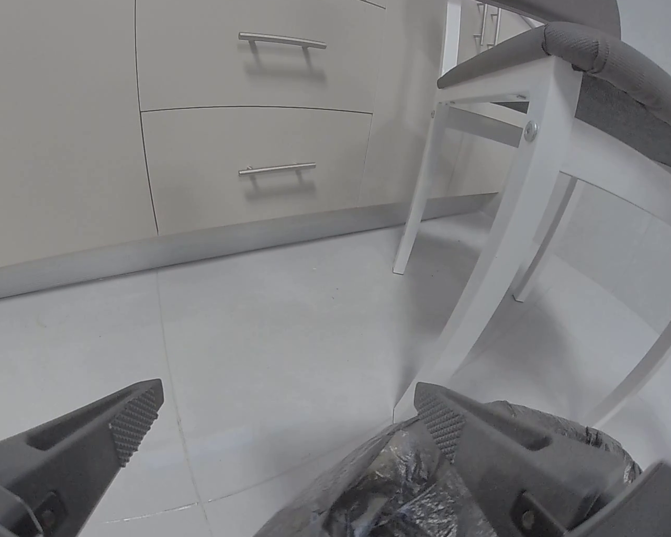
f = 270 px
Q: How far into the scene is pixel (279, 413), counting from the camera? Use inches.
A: 13.4in from the camera.
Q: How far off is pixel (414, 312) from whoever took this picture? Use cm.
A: About 56.8cm.
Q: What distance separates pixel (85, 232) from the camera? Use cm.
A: Roughly 34.1cm.
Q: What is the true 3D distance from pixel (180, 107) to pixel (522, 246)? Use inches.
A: Best guess: 18.5in.
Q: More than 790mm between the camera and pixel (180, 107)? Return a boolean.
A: false
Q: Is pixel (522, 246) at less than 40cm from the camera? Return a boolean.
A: true
